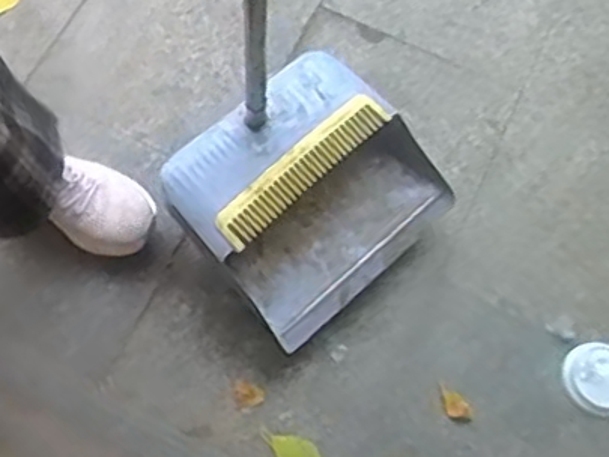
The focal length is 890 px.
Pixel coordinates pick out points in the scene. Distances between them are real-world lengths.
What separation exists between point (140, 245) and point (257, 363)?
201 millimetres

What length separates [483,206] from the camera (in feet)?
3.943

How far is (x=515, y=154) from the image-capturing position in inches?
48.11

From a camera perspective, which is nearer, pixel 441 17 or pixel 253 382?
pixel 253 382

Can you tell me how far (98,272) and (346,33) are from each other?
0.484 m

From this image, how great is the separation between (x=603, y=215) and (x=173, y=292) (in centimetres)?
56.6

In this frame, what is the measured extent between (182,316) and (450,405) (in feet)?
1.099

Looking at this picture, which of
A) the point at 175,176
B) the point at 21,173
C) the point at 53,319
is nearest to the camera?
the point at 21,173

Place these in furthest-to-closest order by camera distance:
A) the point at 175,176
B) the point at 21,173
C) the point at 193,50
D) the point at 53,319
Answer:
the point at 193,50 > the point at 53,319 > the point at 175,176 > the point at 21,173

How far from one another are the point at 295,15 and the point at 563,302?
0.536m

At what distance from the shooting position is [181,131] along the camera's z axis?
1182mm

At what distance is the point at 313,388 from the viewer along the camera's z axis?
1090mm

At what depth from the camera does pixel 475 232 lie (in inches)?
46.75

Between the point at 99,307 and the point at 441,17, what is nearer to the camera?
the point at 99,307

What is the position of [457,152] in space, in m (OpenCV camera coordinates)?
(0.205, -0.103, 1.221)

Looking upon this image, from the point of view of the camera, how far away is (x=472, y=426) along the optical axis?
108.6cm

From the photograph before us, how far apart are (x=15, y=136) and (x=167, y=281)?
31.9cm

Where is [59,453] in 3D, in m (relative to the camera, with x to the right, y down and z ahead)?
(-0.288, 0.264, 1.047)

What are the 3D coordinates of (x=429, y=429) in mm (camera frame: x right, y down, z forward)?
(143, 232, 1078)

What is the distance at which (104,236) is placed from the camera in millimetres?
1058

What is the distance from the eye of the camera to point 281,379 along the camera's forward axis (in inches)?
42.84

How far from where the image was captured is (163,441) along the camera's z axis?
106.1cm

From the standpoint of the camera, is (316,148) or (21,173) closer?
(21,173)
